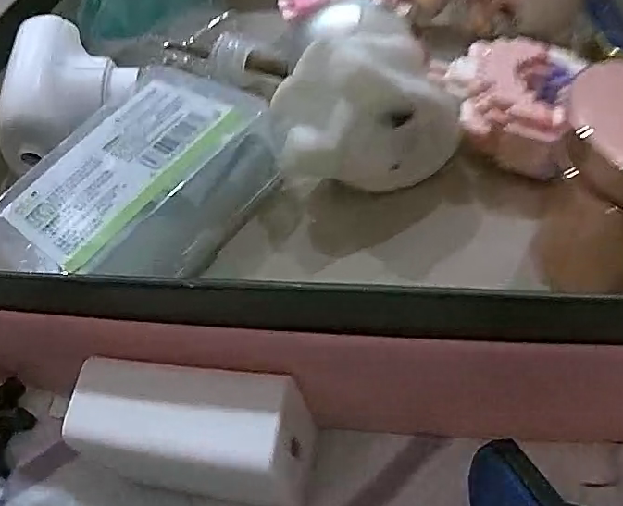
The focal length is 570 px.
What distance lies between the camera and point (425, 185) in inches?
7.16

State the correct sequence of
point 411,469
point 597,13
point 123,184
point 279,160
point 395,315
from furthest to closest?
point 597,13 → point 279,160 → point 123,184 → point 411,469 → point 395,315

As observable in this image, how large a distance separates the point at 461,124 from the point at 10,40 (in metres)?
0.198

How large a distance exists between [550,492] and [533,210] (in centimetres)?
10.2

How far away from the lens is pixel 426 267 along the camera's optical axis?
16.2 centimetres

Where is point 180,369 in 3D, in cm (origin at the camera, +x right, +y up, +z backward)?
(-2.8, -2.5, -11.8)

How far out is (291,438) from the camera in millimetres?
114

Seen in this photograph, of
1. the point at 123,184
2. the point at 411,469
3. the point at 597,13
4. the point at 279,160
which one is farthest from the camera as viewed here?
the point at 597,13

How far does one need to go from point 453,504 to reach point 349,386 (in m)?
0.042

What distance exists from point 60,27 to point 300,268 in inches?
5.33

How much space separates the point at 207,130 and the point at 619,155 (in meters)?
0.114

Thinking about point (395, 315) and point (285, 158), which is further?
point (285, 158)

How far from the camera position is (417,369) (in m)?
0.107

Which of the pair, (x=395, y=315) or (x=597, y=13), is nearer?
(x=395, y=315)

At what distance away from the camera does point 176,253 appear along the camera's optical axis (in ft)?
0.526

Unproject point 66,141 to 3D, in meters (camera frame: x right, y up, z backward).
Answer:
(-0.081, 0.039, -0.176)

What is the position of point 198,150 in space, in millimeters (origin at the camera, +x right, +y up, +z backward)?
(-32, 30, -161)

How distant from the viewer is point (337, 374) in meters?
0.113

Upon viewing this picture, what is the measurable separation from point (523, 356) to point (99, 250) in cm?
10.6

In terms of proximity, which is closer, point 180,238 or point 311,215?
point 180,238

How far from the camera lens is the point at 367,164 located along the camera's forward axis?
6.60 inches

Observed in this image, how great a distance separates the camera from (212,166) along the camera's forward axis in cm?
16.0

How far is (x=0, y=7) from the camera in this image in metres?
0.886
